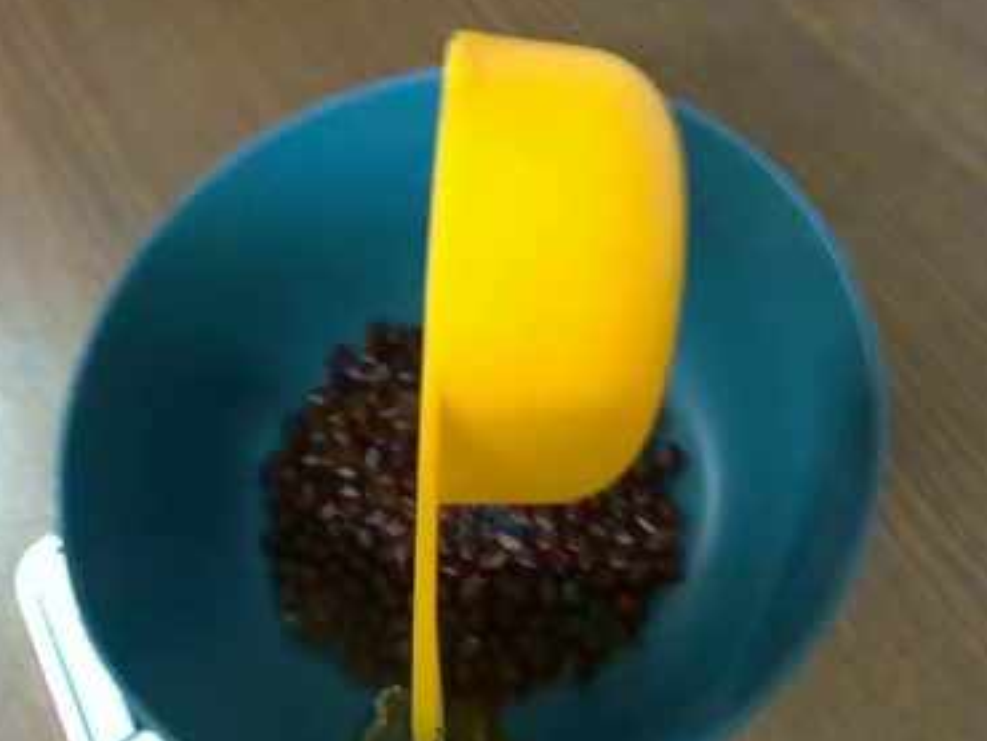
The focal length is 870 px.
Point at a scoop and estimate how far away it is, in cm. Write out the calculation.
Position in the image: (561, 214)
Edge pixels: (424, 397), (655, 413)
Span in the image = √((655 − 424)² + (413 − 397)²) = 232 px
Real span ≈ 2.8 cm
Depth = focal length × real span / span in the image = 870 × 2.8 / 232 = 10.5 cm
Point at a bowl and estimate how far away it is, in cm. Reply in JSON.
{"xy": [281, 259], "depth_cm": 23.2}
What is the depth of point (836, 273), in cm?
16.8
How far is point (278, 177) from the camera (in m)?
0.218
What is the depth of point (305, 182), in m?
0.222
